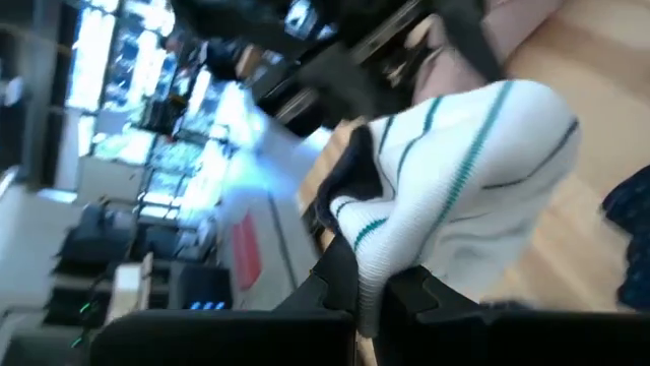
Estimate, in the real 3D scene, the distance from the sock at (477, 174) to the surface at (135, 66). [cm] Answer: 481.8 cm
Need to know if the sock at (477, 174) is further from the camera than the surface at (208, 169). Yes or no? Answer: no
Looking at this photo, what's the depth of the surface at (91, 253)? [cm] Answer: 350.4 cm
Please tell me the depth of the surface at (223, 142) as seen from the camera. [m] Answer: 4.560 m
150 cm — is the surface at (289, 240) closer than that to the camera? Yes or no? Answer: no
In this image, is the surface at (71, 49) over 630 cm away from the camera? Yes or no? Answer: no
